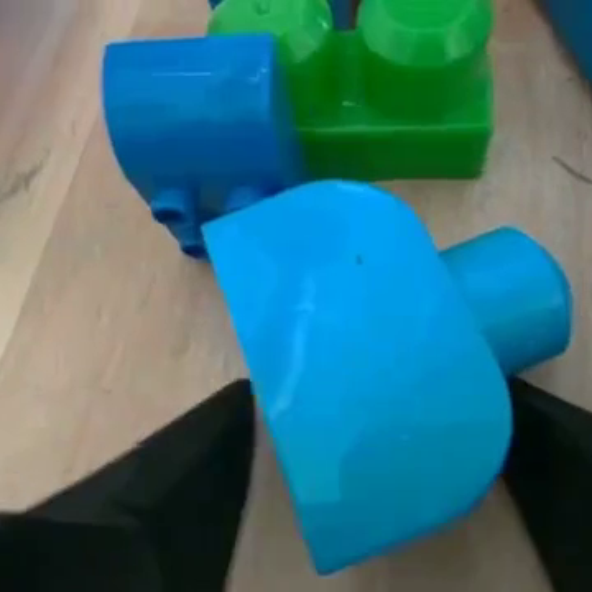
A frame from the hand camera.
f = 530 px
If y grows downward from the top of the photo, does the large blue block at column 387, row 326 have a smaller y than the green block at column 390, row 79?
no

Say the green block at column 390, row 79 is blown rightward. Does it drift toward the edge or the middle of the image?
the edge

